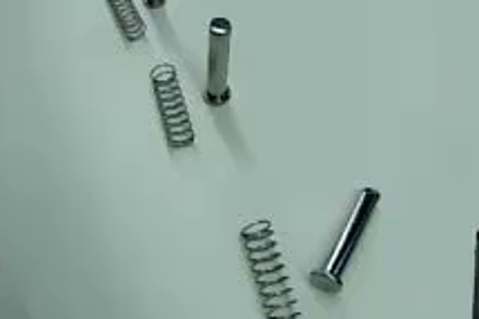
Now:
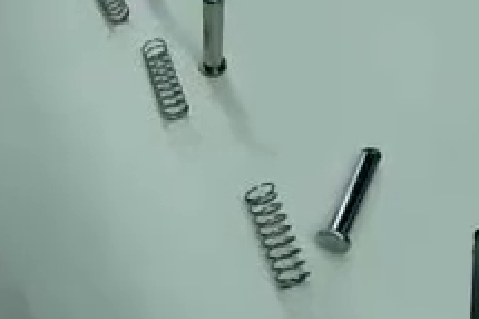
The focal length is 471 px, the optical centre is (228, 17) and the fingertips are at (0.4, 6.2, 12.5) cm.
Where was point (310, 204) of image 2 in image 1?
[305, 244]
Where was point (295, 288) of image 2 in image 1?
out of view
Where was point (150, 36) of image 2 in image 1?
[159, 60]
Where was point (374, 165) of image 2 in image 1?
[372, 205]
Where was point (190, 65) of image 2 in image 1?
[195, 92]
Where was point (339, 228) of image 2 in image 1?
[333, 269]
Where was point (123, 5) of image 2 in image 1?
[140, 23]
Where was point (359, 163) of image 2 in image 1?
[357, 204]
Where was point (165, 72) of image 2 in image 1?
[173, 98]
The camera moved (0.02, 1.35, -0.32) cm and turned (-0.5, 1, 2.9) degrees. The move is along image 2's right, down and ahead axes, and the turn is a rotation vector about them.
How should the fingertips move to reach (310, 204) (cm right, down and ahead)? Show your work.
Match in image 1: (305, 244)
Lens distortion: too large to triangulate
Estimated depth ≈ 21.8 cm
Right of the camera ≈ 4.1 cm
Down from the camera ≈ 9.2 cm
From the fingertips = (right, down, depth) - fingertips = (4.1, 9.2, 21.8) - (0.4, 6.2, 12.5) = (3.7, 3.0, 9.3) cm
If I closed now, would that point be between the fingertips? no
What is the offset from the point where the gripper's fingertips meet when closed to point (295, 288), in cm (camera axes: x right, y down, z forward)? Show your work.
Match in image 1: out of view, so can't triangulate
Estimated depth ≈ 18.5 cm
Right of the camera ≈ 3.0 cm
Down from the camera ≈ 12.2 cm
From the fingertips = (right, down, depth) - fingertips = (3.0, 12.2, 18.5) - (0.4, 6.2, 12.5) = (2.6, 6.0, 6.0) cm
If I closed now, would that point be between the fingertips? no
